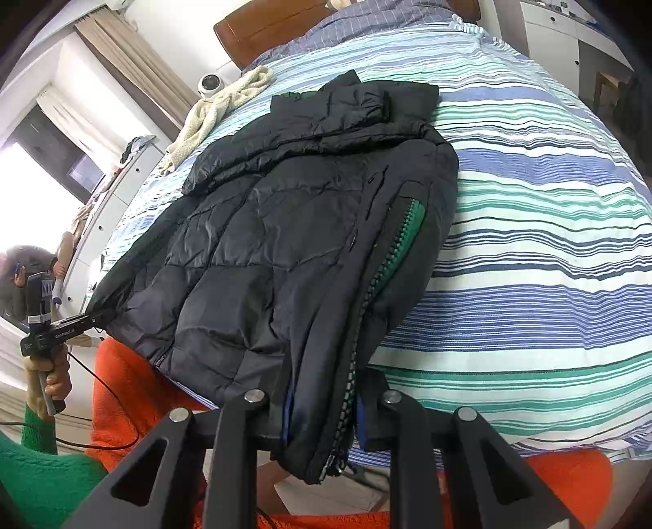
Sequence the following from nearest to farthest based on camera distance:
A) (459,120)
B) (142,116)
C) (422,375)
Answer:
1. (422,375)
2. (459,120)
3. (142,116)

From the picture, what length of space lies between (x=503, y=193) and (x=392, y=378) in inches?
7.67

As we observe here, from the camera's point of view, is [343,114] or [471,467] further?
[343,114]

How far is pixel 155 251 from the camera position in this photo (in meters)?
0.341

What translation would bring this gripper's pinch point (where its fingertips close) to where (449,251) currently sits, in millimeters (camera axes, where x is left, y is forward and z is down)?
(-99, 49, -60)

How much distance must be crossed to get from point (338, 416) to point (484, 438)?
48mm

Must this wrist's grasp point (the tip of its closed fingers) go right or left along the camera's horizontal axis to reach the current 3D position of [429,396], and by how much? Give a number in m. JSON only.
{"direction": "right", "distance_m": 0.070}

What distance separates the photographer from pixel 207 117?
0.690m

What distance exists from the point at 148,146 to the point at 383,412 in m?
2.457

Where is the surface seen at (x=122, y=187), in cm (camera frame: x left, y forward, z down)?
(161.6, 141.1, -75.4)

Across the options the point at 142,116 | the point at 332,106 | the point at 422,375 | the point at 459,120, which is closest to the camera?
the point at 422,375

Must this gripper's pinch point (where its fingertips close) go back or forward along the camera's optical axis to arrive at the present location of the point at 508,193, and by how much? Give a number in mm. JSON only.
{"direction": "forward", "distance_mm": 48}

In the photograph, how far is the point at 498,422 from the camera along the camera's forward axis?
11.3 centimetres

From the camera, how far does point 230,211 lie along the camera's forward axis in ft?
0.882

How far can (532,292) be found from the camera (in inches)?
5.24

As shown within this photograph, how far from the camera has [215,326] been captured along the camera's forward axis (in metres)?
0.196

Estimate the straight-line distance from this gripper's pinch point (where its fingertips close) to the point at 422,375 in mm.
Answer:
74

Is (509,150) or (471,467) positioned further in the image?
(509,150)

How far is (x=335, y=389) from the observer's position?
3.11 inches

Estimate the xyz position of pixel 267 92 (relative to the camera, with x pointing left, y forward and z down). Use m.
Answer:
(0.201, 0.696, -0.688)

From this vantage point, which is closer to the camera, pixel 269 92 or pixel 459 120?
pixel 459 120

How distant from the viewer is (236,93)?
2.403ft

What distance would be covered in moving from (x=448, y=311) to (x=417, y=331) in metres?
0.027

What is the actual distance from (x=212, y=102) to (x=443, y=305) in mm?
1106

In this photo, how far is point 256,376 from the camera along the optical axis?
0.185 m

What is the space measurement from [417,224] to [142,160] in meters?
2.334

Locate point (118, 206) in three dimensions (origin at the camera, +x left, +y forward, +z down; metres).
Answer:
(1.625, 1.415, -0.596)
